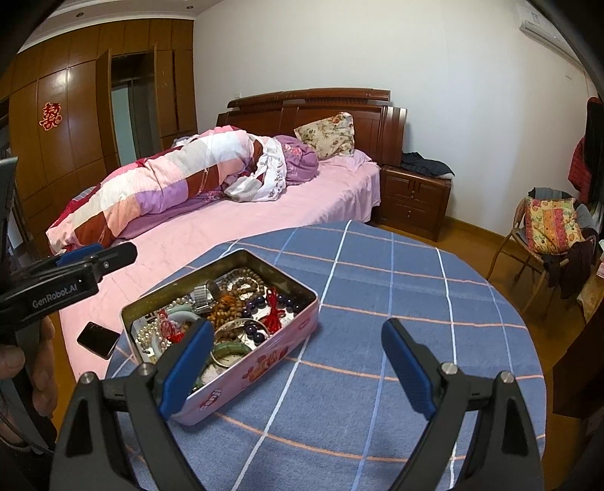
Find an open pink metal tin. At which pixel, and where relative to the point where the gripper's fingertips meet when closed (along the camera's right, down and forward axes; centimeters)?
(264,363), offset (-3.0, 6.5, 7.9)

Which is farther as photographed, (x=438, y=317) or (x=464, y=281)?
(x=464, y=281)

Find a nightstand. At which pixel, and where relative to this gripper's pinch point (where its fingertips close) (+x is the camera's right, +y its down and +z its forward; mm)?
(415, 200), offset (856, -445, 1314)

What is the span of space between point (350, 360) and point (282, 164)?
3.439ft

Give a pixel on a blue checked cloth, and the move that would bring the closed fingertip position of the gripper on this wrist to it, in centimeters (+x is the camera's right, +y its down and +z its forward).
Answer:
(396, 295), offset (14.1, 1.4, 16.9)

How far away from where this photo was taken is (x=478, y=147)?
4.060 ft

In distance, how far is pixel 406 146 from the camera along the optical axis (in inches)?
63.28

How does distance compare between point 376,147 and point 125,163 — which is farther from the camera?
point 125,163

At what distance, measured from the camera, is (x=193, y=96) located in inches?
94.23

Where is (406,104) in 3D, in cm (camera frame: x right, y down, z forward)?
(90.1, -124.1, 140.1)

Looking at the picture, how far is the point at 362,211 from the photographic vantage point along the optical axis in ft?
4.298

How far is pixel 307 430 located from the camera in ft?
0.547

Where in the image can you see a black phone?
[98,339]

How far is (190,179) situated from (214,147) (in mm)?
179

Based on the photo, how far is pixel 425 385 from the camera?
6.3cm

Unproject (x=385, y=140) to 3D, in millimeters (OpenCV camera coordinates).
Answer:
(676, -880, 1471)

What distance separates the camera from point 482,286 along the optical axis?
0.284m

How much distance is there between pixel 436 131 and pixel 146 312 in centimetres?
205.6

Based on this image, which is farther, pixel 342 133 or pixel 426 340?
pixel 342 133

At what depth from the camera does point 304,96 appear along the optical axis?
168.2cm

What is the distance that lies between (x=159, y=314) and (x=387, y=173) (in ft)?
5.367
